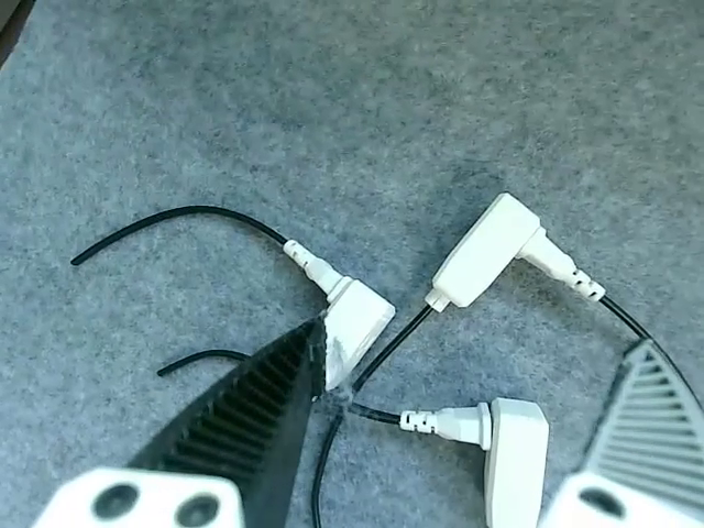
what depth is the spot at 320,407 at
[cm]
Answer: 24 cm, roughly.
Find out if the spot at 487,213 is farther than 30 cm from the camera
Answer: Nope.
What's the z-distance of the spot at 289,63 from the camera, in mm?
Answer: 252 mm or so.
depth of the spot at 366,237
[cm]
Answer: The camera is 24 cm from the spot at 366,237.
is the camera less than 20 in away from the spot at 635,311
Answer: Yep.
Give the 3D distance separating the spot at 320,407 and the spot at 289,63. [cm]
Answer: About 17 cm, straight-line.
